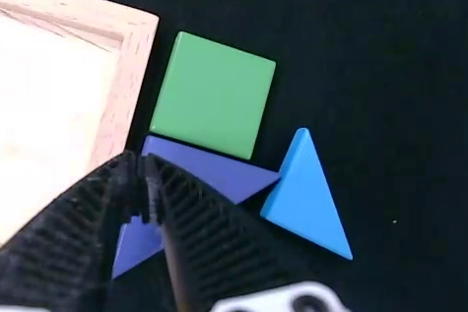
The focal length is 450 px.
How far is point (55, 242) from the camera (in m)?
0.094
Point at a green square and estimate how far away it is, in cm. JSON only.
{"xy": [215, 86], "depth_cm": 15.0}
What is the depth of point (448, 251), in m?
0.166
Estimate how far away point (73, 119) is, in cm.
14.9
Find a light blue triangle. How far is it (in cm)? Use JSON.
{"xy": [300, 206], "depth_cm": 15.2}
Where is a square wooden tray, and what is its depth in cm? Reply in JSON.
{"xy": [9, 74], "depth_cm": 14.8}
